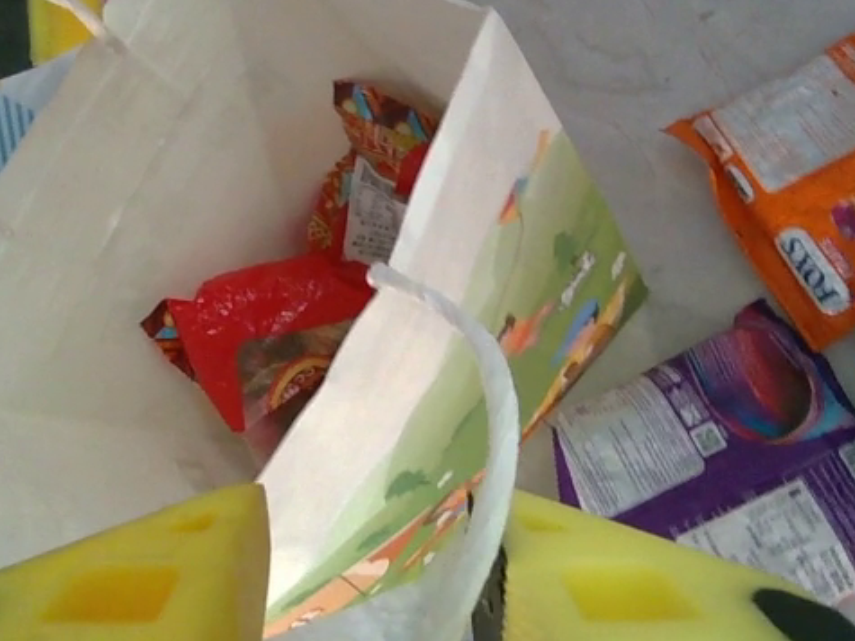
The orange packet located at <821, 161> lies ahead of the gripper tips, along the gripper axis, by 25.9 cm.
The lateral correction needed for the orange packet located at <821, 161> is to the right.
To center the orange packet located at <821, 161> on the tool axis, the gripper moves 22.4 cm to the right and 3.7 cm down.
